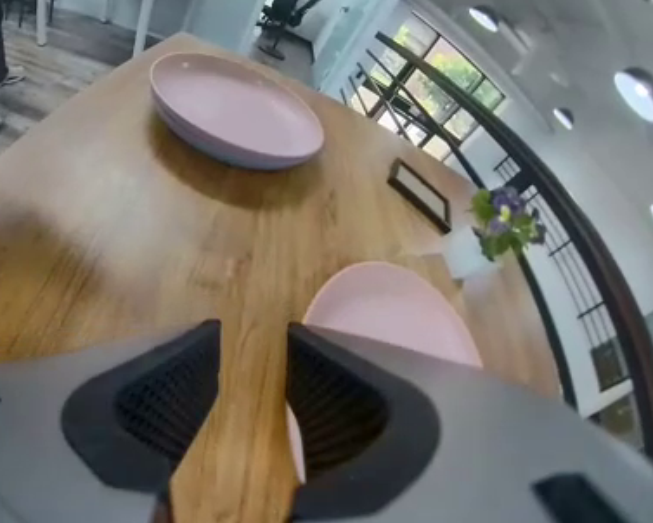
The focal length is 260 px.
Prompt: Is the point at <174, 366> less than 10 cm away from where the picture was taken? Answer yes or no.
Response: yes

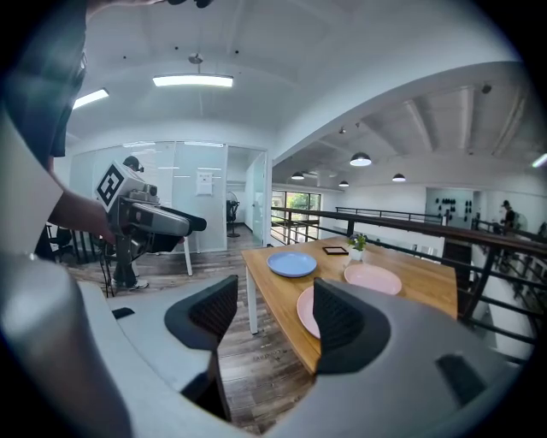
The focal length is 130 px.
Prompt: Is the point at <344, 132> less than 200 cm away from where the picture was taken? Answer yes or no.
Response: no

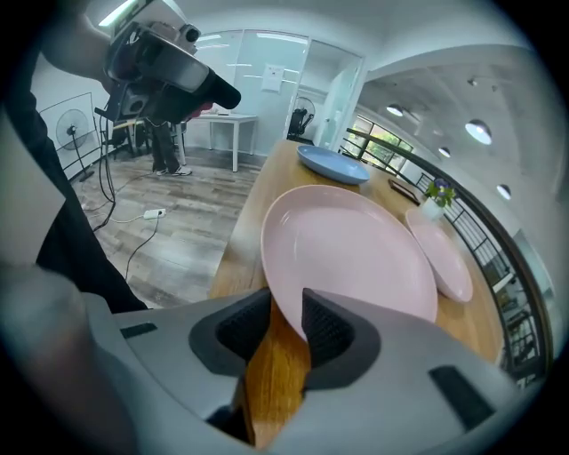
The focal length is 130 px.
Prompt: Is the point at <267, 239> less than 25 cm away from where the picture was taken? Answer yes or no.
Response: yes

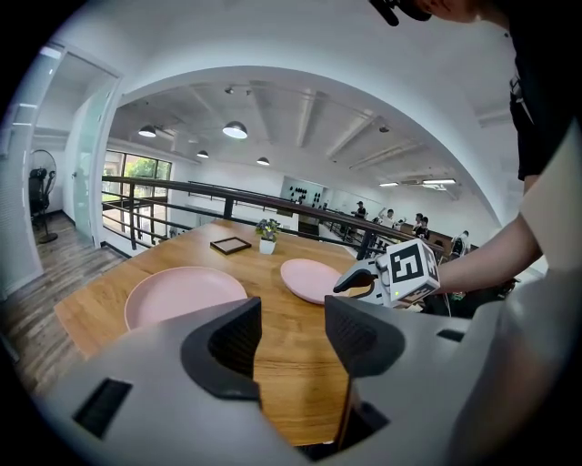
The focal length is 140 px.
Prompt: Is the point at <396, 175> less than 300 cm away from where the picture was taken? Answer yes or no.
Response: no

